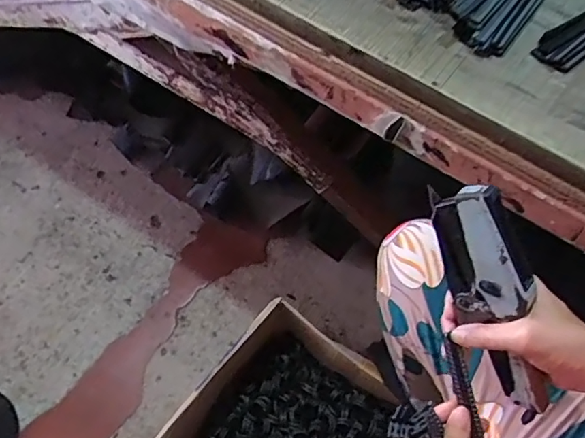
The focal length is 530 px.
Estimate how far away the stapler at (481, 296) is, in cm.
39.6
